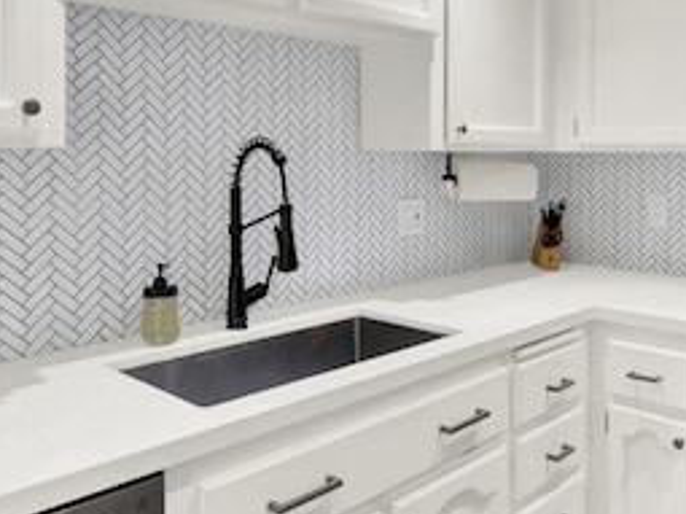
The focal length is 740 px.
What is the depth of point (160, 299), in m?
1.64
